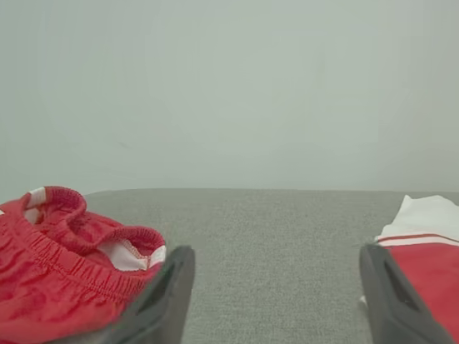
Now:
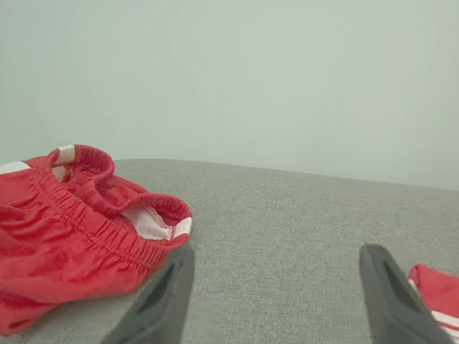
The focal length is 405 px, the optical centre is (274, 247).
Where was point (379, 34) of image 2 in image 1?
[333, 51]
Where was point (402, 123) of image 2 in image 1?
[365, 132]
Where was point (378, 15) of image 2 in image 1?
[330, 33]
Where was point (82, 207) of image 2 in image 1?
[55, 248]
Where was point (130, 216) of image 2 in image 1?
[105, 250]
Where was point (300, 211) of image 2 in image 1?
[271, 229]
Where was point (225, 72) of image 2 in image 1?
[189, 100]
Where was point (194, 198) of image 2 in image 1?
[167, 226]
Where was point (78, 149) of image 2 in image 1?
[49, 190]
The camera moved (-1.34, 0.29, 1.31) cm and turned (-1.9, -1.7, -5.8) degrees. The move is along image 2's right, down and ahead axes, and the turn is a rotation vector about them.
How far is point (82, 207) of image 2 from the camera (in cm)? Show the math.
In image 1: (55, 248)
Lens distortion: small
Without the rotation = (55, 248) rotated by (1.9, 1.7, 5.8) degrees = (72, 213)
Disparity in x = 72 − 82 = -10 px
Pixels from centre = 72 − 274 = -202 px
Depth = (focal length × move right − pixels from centre × move ahead) ÷ disparity = (405 × (-1.34) − (-202) × 1.31) ÷ (-10) = (-542.7 − (-264.62)) ÷ (-10) = -278.08 ÷ (-10) = 27.8 cm
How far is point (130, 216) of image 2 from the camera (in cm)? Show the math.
In image 1: (105, 250)
Lens distortion: small
Without the rotation = (105, 250) rotated by (1.9, 1.7, 5.8) degrees = (120, 220)
Disparity in x = 120 − 130 = -10 px
Pixels from centre = 120 − 274 = -154 px
Depth = (focal length × move right − pixels from centre × move ahead) ÷ disparity = (405 × (-1.34) − (-154) × 1.31) ÷ (-10) = (-542.7 − (-201.74)) ÷ (-10) = -340.96 ÷ (-10) = 34.1 cm
